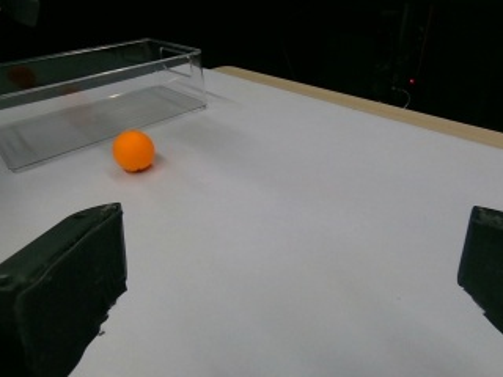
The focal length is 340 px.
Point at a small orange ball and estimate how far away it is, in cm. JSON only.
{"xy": [134, 150], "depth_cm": 32.1}
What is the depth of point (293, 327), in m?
0.189
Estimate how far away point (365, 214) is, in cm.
26.8
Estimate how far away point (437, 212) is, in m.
0.265
